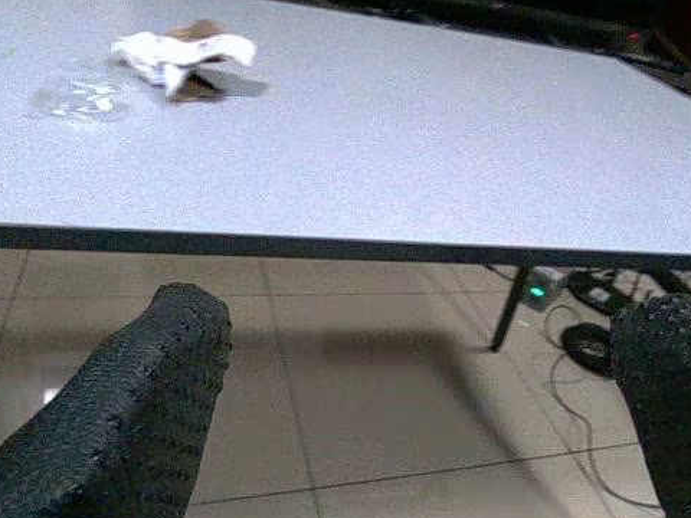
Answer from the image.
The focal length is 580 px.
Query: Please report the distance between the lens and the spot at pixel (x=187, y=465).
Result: Approximately 83 mm.
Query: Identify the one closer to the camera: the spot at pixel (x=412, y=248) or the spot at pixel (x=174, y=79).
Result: The spot at pixel (x=412, y=248).
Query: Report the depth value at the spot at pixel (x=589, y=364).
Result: Approximately 1293 mm.
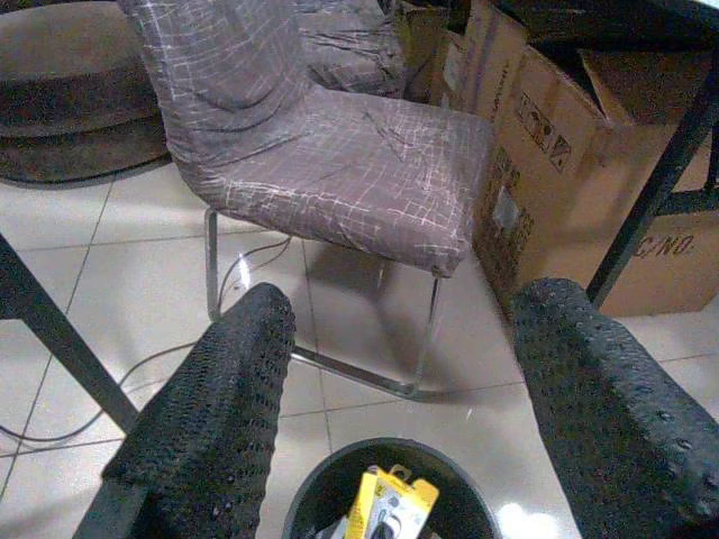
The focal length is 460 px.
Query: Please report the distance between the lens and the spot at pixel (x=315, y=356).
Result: Approximately 942 mm.
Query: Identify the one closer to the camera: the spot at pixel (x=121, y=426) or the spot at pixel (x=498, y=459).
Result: The spot at pixel (x=121, y=426).
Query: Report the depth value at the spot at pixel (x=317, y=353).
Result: Approximately 952 mm.
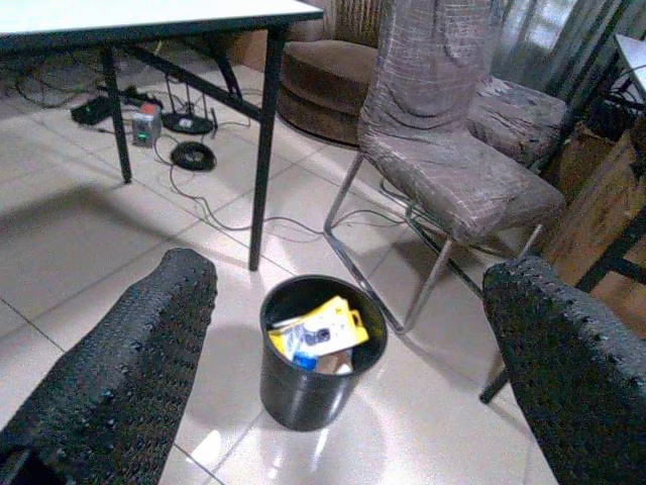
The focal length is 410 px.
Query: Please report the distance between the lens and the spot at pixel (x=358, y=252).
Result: Approximately 1337 mm.
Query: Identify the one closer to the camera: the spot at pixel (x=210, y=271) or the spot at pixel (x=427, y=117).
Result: The spot at pixel (x=210, y=271).
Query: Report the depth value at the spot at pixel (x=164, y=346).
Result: Approximately 72 mm.
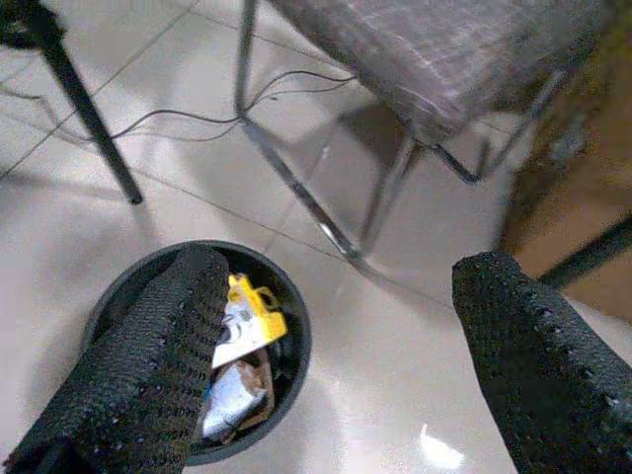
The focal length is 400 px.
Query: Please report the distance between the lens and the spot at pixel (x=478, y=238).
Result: Approximately 829 mm.
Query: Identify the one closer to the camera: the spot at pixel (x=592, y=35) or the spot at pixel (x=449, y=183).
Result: The spot at pixel (x=592, y=35).
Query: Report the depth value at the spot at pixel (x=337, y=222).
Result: Approximately 814 mm.
